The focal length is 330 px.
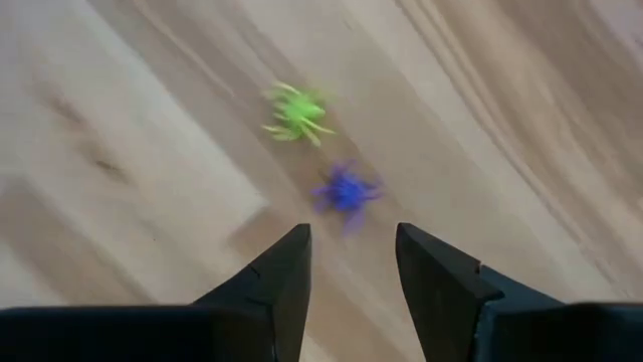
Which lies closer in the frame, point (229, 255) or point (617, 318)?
point (617, 318)

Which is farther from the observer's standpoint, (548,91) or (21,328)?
(548,91)

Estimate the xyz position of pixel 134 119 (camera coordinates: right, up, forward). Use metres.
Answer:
(-0.095, 0.031, 0.160)

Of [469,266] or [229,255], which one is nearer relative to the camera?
[469,266]

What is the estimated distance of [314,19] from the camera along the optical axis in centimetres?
14.5

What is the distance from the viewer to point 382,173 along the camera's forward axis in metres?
0.15

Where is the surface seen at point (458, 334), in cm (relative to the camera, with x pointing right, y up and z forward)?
(2.7, -3.1, 6.7)

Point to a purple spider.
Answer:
(346,191)

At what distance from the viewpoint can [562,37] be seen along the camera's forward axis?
0.14 meters

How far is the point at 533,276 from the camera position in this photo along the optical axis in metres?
0.16

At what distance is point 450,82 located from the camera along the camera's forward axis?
0.15 m

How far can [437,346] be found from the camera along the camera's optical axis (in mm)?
76

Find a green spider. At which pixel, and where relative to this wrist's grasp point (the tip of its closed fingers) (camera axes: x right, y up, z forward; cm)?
(296, 111), offset (-2.4, 5.1, 4.4)

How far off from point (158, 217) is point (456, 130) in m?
0.15

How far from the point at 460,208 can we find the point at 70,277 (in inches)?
8.32

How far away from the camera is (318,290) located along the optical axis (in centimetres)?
16.9

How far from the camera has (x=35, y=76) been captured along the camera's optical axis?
0.16 meters

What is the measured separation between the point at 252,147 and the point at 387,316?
4.32 inches

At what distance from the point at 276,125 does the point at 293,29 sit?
4.4 centimetres
